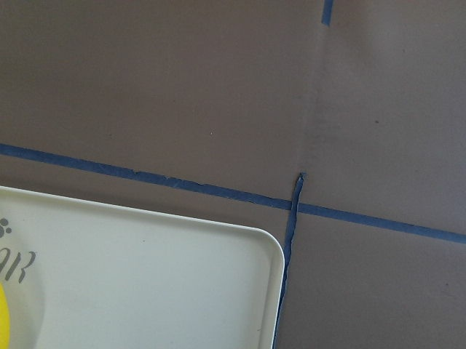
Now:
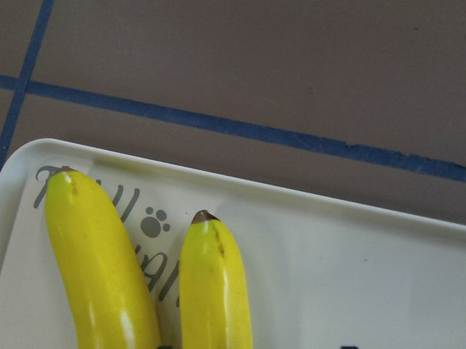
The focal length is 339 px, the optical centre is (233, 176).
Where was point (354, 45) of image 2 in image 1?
[138, 108]
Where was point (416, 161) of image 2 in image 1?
[173, 180]
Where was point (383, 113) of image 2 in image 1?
[155, 151]
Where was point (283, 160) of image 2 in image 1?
[92, 181]
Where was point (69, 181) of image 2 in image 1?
out of view
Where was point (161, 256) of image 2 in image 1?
[5, 250]
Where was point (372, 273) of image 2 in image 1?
[147, 248]
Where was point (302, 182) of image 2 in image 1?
[105, 196]
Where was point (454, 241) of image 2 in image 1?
[191, 226]
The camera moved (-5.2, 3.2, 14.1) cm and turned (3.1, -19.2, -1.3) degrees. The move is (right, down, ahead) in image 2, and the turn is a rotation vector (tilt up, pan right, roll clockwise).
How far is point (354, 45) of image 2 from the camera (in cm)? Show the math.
Same point in image 1: (138, 108)
Lens distortion: small
Corrected for the turn = (138, 108) rotated by (-3.1, 19.2, 1.3) degrees = (256, 128)
Parallax in x = 256 - 354 = -98 px
Pixels from centre = 256 - 233 = 23 px
Depth = (focal length * move right - pixels from centre * move ahead) / parallax = (339 * (-5.2) - 23 * 14.1) / (-98) = (-1762.8 - 324.3) / (-98) = -2087.1 / (-98) = 21.3 cm
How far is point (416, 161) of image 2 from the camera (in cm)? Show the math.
Same point in image 1: (173, 180)
Lens distortion: small
Corrected for the turn = (173, 180) rotated by (-3.1, 19.2, 1.3) degrees = (287, 198)
Parallax in x = 287 - 416 = -129 px
Pixels from centre = 287 - 233 = 54 px
Depth = (focal length * move right - pixels from centre * move ahead) / parallax = (339 * (-5.2) - 54 * 14.1) / (-129) = (-1762.8 - 761.4) / (-129) = -2524.2 / (-129) = 19.6 cm
